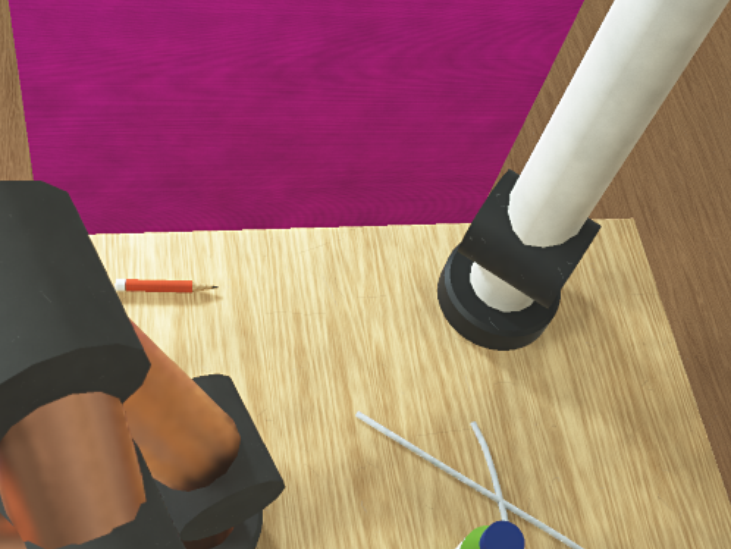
Question: Please report the distance between the lens and the pen at [160, 285]. (Unit: cm) Roughly is fine. Digits only.
Answer: 90

Question: What's the z-distance of the surface at [68, 306] from the camera, in cm? Roughly is fine. Digits only.
Answer: 39

Question: Need to know the nearer one: the surface at [468, 43] or the surface at [674, 190].
Answer: surface at [468, 43]

Question: How far back from the lens is the surface at [524, 278], in cm? Roughly is fine. Digits only.
Answer: 85

